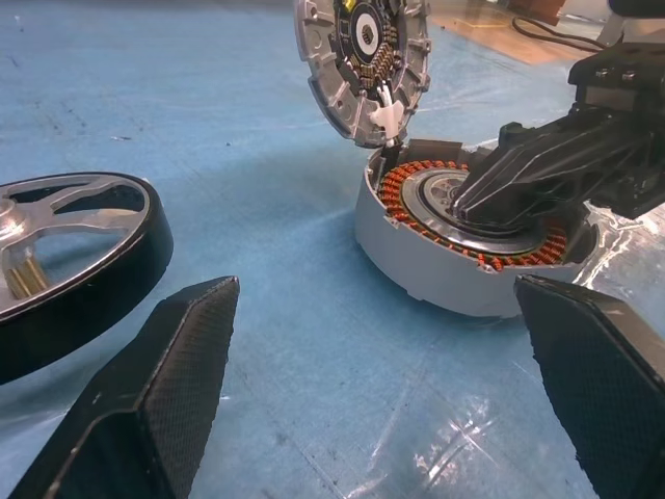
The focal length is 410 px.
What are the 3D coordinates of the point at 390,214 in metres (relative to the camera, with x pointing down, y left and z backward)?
(-0.015, -0.021, -0.154)

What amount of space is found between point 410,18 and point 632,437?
17.7 cm

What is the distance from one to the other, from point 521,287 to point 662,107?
0.094 meters

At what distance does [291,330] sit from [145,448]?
8.7 cm

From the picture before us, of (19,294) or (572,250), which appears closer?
(19,294)

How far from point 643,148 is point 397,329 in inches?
4.37

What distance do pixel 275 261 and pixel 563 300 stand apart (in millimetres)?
113

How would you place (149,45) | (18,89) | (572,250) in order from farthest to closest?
(149,45) > (18,89) > (572,250)

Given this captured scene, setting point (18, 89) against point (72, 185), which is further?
point (18, 89)

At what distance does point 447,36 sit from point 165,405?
0.660 m

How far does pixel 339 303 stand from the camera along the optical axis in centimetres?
15.9

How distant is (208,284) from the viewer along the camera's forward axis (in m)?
0.089

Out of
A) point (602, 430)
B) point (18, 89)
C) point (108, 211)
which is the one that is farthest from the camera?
point (18, 89)

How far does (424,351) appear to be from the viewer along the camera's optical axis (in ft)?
0.493

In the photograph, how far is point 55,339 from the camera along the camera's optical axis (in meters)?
0.091

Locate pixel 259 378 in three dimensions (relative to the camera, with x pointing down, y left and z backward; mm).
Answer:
(39, 23, -127)

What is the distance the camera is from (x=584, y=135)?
14.1 centimetres

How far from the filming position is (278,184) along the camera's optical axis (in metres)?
0.211

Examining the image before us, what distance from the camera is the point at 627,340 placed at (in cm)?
6.6

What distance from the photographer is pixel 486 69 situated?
1.624 ft

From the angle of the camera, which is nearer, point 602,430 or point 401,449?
point 602,430

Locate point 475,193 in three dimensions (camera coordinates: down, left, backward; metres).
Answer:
(-0.021, -0.050, -0.143)

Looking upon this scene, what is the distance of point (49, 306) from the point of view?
3.45 inches
